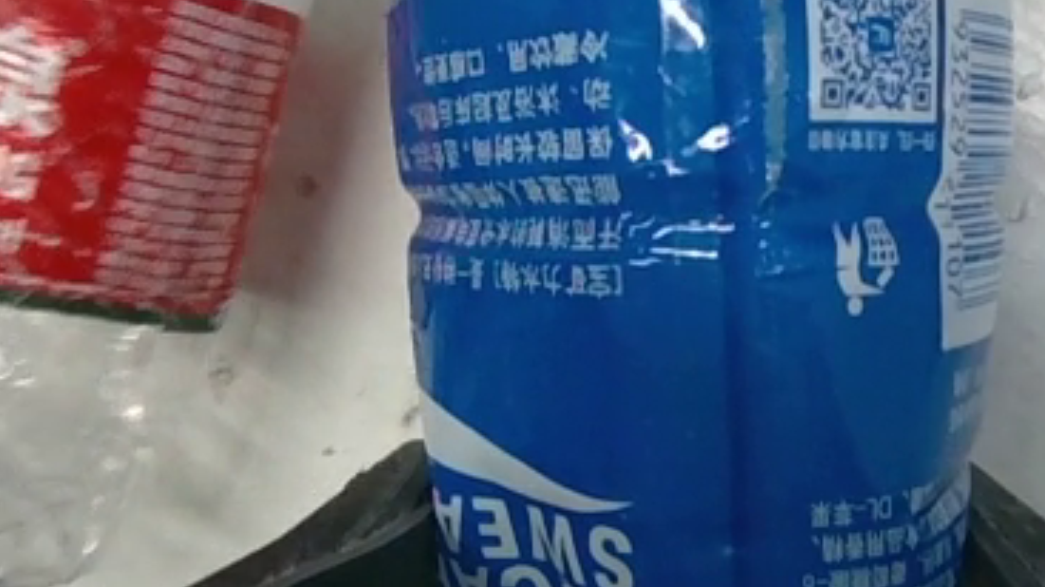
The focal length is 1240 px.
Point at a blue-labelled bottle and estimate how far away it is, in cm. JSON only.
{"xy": [707, 297], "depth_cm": 9.3}
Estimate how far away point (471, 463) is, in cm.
10.5
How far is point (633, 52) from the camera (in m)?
0.092
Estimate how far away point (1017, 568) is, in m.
0.102
